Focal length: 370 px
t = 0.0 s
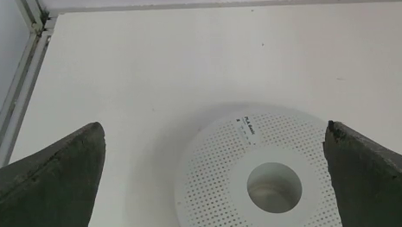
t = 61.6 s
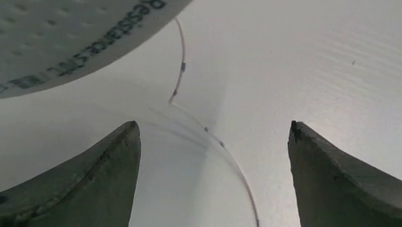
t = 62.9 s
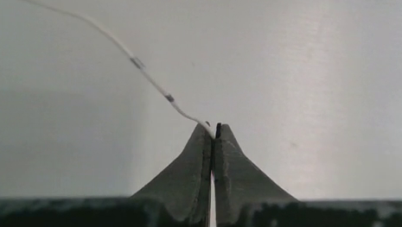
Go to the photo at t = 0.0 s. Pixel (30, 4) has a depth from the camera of 0.64 m.
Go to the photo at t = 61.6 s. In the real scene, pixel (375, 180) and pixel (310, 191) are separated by 0.03 m, point to point.
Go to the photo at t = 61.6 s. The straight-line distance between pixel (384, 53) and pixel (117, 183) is 0.18 m.
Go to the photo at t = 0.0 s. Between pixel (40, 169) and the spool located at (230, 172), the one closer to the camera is pixel (40, 169).
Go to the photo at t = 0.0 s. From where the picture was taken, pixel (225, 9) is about 0.64 m away.
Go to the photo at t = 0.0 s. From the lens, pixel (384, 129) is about 0.48 m away.
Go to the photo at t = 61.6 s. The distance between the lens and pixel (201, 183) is 0.19 m.
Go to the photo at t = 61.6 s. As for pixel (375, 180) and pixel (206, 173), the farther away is pixel (206, 173).
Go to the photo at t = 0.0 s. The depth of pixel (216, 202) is 0.37 m.
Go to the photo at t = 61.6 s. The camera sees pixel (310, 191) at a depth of 0.11 m.
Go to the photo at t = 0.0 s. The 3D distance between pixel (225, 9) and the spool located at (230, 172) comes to 0.35 m.
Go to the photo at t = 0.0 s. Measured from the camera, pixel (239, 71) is 0.55 m away.
